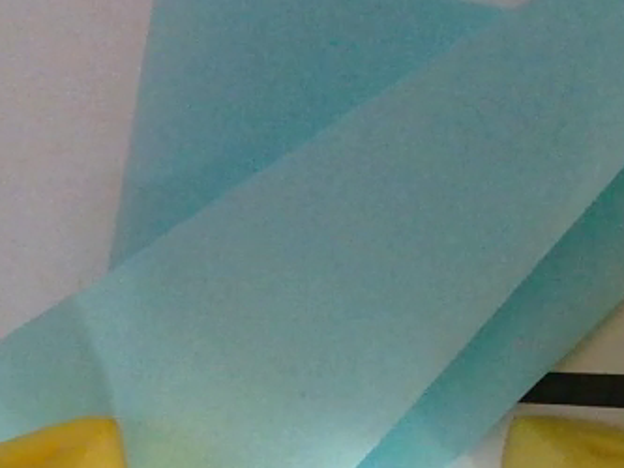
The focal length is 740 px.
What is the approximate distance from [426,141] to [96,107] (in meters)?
0.058

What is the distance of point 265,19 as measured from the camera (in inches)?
3.93

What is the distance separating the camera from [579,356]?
87 millimetres

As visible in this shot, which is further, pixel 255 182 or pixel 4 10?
pixel 4 10

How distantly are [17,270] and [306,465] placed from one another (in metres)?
0.068

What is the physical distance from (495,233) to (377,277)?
0.053ft

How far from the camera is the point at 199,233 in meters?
0.110

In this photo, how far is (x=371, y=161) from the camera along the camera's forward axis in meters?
0.093

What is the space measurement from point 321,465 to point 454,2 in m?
0.062

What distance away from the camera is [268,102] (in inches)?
4.01

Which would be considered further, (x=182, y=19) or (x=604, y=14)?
(x=182, y=19)

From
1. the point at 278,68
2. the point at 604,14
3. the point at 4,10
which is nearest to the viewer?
the point at 604,14

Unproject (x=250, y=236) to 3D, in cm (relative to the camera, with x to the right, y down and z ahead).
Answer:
(-0.9, 0.0, 10.5)

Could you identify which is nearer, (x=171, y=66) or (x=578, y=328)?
(x=578, y=328)

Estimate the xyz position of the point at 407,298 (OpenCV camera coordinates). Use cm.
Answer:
(1.2, 0.8, 9.2)

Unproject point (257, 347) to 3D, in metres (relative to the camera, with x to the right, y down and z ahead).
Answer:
(-0.008, 0.016, 0.105)

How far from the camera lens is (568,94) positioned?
0.262 feet

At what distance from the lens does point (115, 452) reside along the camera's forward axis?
93 mm

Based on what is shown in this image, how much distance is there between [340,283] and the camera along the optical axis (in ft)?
0.316

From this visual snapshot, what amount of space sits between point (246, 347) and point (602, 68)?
60 mm

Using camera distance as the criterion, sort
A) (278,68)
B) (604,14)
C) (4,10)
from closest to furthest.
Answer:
(604,14) → (278,68) → (4,10)

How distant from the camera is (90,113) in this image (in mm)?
120

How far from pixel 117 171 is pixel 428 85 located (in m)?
0.055
